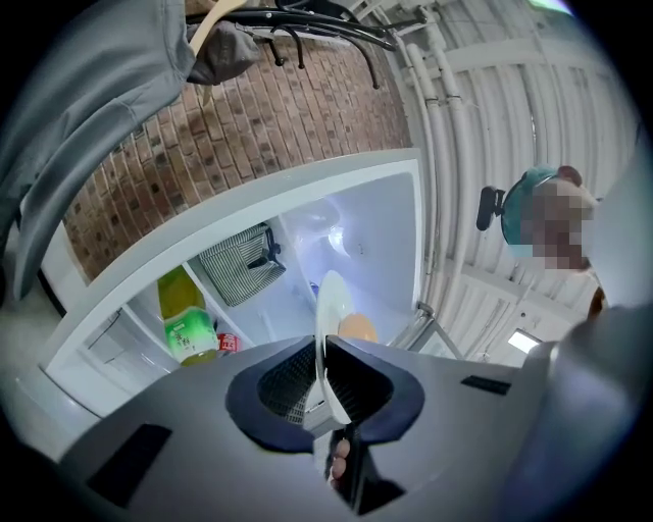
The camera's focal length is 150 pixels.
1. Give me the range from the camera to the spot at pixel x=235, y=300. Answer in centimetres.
The camera is 33.7 cm from the spot at pixel x=235, y=300.
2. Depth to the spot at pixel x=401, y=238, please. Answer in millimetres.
I'd say 336 mm.
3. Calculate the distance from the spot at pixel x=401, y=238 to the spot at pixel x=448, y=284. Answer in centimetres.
~161.5 cm
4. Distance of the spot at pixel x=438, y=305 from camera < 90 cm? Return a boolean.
False
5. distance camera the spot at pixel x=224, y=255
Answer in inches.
11.8 in from the camera.
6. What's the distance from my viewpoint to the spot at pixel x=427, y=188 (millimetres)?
About 1084 mm.
